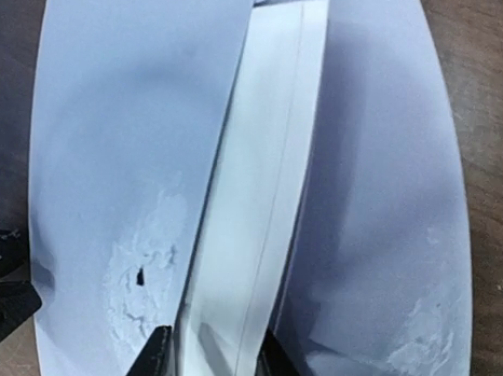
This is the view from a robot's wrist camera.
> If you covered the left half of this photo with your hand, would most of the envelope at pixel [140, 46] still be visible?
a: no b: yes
a
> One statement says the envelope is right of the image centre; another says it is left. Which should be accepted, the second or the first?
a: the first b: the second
b
